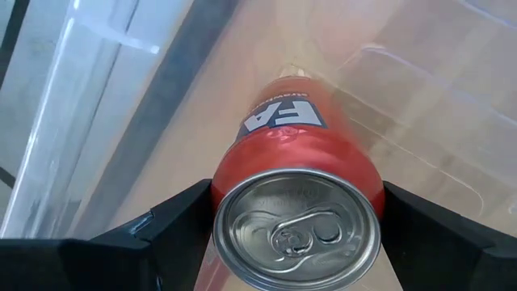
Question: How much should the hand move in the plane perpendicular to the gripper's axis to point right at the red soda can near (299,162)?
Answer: right by 0.002 metres, up by 0.024 metres

